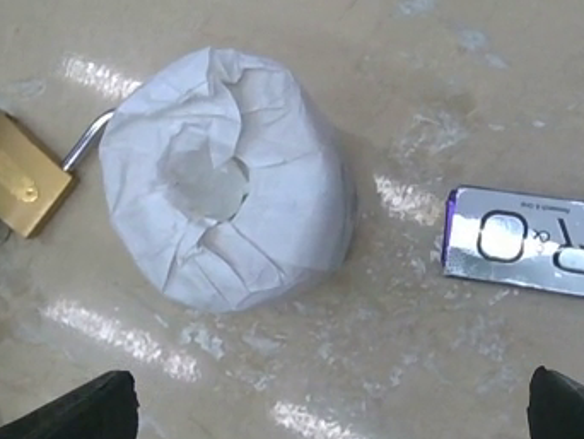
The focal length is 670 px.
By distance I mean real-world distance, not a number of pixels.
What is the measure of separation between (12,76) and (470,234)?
0.305 m

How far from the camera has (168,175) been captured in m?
0.298

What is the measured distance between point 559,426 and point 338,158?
0.638ft

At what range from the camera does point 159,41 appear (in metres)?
0.426

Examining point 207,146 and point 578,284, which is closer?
point 207,146

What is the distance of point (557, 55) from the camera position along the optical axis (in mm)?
370

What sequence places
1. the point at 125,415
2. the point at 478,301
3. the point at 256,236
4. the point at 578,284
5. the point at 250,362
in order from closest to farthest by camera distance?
the point at 125,415
the point at 256,236
the point at 578,284
the point at 478,301
the point at 250,362

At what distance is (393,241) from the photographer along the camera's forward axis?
384 mm

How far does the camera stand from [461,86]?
38.1 cm

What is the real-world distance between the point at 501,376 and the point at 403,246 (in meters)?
0.092

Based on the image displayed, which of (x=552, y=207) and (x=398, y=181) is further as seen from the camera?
(x=398, y=181)

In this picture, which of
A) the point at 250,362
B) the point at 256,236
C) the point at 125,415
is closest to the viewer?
the point at 125,415

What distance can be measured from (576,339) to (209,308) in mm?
204

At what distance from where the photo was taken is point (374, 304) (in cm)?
38.4

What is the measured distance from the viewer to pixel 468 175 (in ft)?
1.235

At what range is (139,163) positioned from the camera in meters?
0.300

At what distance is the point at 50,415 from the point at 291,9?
0.336m

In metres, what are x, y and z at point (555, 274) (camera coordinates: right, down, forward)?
(0.130, 0.027, 0.322)

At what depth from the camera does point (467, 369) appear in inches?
14.51

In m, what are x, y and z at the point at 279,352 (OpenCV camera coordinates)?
(-0.007, 0.079, 0.395)

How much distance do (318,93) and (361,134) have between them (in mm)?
35

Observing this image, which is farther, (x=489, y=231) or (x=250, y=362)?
(x=250, y=362)

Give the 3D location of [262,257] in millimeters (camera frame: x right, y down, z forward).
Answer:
(-12, 16, 286)
